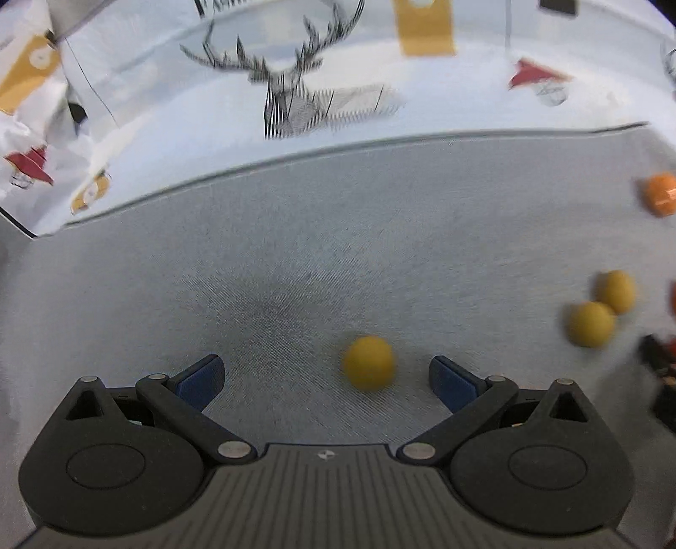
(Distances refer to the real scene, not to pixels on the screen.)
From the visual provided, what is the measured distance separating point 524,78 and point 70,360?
0.46 m

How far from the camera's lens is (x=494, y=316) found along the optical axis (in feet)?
0.49

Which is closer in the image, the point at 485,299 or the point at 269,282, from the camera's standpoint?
the point at 485,299

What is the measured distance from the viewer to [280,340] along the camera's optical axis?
0.16 m

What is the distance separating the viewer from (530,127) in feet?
0.66

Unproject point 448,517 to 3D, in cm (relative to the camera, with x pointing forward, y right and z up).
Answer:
(3.9, 1.9, -4.1)

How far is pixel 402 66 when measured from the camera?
248mm

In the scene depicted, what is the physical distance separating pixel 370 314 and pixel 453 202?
0.289ft

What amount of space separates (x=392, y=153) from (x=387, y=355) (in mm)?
139

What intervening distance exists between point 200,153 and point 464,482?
0.28 meters

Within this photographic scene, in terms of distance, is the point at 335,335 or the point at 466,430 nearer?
the point at 466,430

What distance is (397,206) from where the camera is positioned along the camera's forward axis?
0.613ft

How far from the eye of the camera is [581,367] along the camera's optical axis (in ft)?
0.42

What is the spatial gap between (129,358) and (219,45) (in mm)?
295

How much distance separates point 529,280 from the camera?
15.5cm

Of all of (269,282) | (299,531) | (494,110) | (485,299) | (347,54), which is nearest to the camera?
(299,531)

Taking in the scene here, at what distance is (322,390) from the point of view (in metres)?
0.15

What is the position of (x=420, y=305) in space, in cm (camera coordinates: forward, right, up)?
(15.9, 4.3, -1.6)

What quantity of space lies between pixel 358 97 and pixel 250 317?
20.0 centimetres

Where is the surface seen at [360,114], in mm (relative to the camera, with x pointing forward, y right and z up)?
(230, 19, 129)

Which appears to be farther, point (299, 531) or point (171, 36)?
point (171, 36)

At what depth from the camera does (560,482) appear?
0.04m

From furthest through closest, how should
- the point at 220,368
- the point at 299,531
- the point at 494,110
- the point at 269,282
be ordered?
the point at 494,110, the point at 269,282, the point at 220,368, the point at 299,531
